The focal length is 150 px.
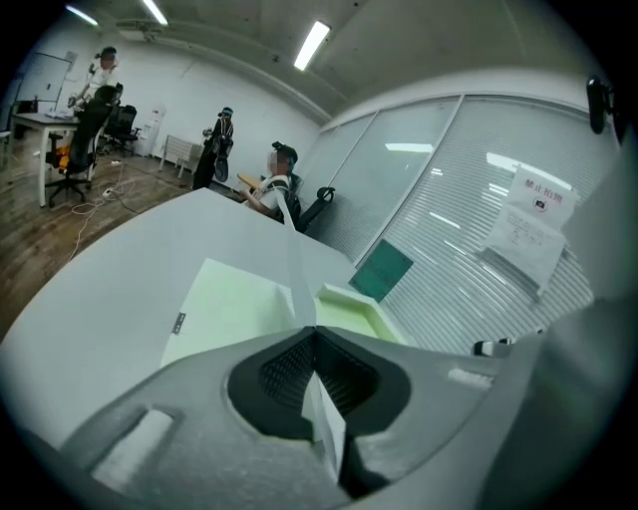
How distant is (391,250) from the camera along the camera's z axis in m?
0.605

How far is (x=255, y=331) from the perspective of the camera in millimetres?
237

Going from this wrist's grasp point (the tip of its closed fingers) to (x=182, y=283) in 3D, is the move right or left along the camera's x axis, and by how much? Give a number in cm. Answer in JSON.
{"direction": "left", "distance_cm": 25.6}

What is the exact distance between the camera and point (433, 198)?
0.709m

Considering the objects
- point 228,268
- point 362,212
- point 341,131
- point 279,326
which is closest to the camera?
point 279,326

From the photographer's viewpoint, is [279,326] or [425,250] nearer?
[279,326]

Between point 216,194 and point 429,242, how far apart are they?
44.75 inches

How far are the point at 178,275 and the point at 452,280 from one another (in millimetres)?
923

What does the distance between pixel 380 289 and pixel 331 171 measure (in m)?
1.834

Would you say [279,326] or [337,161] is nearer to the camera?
[279,326]

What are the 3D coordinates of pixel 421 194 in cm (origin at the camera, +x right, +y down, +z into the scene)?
(63.0, -35.9, 77.9)

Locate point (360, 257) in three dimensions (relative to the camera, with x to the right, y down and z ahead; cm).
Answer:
(29.0, 2.7, 100.0)

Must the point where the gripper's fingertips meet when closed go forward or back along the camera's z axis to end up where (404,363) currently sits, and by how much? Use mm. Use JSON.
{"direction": "back", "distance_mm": 56}

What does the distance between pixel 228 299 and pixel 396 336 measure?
0.434 m

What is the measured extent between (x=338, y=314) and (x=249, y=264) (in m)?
0.286

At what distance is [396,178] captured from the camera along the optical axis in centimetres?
97.4

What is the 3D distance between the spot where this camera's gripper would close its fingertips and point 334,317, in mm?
315

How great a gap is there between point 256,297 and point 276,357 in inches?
10.39

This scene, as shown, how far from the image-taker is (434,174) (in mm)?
728

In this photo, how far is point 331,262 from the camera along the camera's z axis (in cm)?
81.3

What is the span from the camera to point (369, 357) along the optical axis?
6.3 centimetres

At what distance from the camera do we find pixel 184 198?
45.4 centimetres

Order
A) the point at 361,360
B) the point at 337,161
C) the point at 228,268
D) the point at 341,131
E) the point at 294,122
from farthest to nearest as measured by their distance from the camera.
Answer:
the point at 294,122 → the point at 341,131 → the point at 337,161 → the point at 228,268 → the point at 361,360

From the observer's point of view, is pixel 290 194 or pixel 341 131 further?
pixel 341 131

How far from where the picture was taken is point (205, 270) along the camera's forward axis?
0.277 metres

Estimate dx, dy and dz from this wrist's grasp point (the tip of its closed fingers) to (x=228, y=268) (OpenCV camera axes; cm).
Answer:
(-21.7, -1.8, 21.4)

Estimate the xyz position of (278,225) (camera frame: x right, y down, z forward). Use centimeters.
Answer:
(-22.2, -15.9, 83.3)
